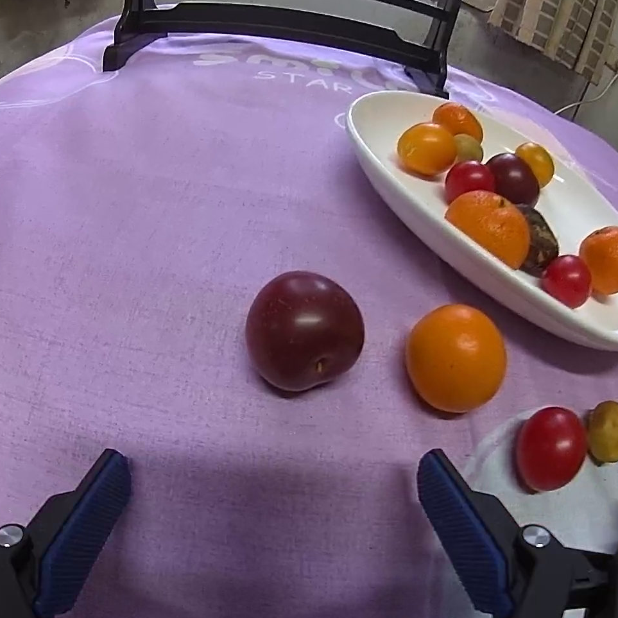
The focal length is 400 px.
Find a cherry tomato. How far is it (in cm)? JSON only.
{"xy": [551, 438], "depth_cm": 11.2}
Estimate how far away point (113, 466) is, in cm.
10.0
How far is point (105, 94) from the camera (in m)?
0.247
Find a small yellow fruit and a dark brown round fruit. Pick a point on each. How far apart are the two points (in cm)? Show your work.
Small yellow fruit: at (604, 436), depth ~ 12.4 cm
Dark brown round fruit: at (305, 325), depth ~ 11.5 cm
Difference in the image plane ~ 14.3 cm
Depth difference = 12.4 - 11.5 = 0.9 cm
Distance = sqrt(difference in the image plane**2 + depth difference**2) = sqrt(14.3**2 + 0.9**2) = 14.3 cm
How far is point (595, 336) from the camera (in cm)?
12.8
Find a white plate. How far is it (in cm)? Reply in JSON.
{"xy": [515, 291], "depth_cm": 13.5}
